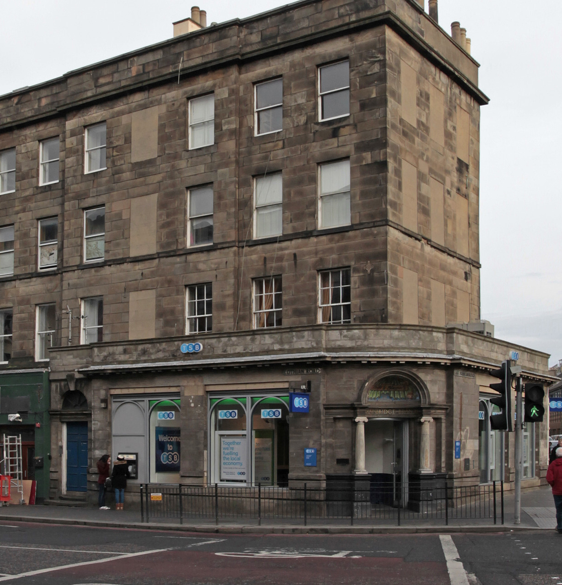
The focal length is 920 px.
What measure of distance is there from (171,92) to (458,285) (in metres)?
11.8

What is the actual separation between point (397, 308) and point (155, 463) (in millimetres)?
8974

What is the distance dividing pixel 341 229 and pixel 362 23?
6.15 meters

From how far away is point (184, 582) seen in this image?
1325 cm

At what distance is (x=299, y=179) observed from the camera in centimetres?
2811

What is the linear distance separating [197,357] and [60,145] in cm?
1137

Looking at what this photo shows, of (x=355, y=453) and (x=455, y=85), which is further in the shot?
(x=455, y=85)

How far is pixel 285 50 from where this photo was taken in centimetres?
2865

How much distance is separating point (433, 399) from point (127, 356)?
984cm

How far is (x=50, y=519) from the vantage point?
2521 cm

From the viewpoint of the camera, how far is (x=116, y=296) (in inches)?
1239

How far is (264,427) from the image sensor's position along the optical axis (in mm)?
26600

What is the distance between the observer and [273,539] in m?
19.9

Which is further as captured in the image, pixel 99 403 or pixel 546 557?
pixel 99 403

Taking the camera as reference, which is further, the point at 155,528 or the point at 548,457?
the point at 548,457

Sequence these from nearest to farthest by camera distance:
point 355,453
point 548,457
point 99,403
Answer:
1. point 355,453
2. point 99,403
3. point 548,457

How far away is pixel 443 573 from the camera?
45.4ft

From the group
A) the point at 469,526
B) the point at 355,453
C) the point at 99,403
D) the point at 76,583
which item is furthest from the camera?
the point at 99,403

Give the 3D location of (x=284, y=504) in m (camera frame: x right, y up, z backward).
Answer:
(0.08, -5.81, -25.32)

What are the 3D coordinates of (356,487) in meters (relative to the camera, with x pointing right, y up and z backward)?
(2.02, -5.21, -24.69)

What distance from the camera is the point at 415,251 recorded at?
92.6 feet

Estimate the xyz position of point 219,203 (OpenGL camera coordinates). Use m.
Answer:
(-1.97, 2.88, -29.36)

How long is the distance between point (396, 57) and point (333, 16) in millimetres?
2367
